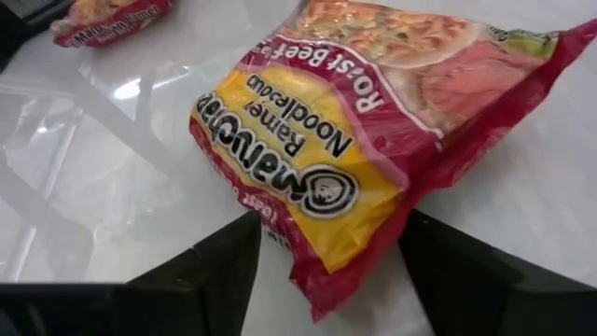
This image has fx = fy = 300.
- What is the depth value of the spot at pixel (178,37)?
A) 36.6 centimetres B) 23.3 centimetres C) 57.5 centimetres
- B) 23.3 centimetres
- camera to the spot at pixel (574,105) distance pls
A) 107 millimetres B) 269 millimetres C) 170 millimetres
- A) 107 millimetres
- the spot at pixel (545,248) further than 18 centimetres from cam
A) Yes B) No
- B) No
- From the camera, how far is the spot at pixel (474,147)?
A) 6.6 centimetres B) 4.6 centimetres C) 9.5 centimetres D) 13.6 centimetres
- C) 9.5 centimetres
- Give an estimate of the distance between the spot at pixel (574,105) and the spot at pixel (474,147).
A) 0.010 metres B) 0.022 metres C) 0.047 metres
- C) 0.047 metres
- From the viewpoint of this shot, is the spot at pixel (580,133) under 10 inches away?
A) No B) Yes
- B) Yes
